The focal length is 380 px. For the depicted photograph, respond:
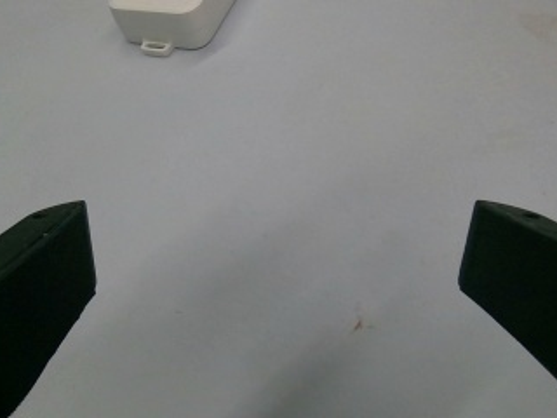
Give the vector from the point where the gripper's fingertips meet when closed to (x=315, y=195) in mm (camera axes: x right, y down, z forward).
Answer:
(17, -8, 75)

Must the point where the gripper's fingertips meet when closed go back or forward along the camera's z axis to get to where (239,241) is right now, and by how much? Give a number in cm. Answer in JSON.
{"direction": "forward", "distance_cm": 6.7}

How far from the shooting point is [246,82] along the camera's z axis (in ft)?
0.753

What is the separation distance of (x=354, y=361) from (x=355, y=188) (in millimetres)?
79

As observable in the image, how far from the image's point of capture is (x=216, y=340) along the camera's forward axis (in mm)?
158

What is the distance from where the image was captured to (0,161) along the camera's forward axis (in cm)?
22.2

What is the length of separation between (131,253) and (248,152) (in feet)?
0.262

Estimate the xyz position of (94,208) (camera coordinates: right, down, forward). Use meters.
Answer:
(-0.099, 0.000, 0.197)

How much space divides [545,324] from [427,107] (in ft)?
0.495

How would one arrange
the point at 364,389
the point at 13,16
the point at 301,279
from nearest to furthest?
the point at 364,389
the point at 301,279
the point at 13,16

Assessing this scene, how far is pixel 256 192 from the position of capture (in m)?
0.191

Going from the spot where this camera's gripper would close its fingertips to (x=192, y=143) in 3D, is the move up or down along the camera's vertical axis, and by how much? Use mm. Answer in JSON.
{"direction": "up", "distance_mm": 39}

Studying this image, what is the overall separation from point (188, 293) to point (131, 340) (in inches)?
1.25

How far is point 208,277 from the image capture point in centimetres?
17.2

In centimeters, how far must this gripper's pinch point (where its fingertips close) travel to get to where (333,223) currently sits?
7.1

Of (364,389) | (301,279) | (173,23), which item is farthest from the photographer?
(173,23)

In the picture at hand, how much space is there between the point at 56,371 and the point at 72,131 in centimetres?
14.3

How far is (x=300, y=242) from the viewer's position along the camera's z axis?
176 millimetres

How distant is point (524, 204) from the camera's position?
0.174m

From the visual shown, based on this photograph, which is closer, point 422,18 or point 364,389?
point 364,389

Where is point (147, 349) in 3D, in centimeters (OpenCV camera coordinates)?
(-5.7, 6.1, 15.9)

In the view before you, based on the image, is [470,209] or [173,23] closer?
[470,209]

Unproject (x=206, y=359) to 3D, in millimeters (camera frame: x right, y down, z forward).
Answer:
(-30, 63, 155)

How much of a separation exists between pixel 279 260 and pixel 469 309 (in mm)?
79

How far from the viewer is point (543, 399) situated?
0.138m

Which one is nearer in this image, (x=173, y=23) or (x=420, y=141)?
(x=420, y=141)

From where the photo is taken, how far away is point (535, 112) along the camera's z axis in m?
0.197
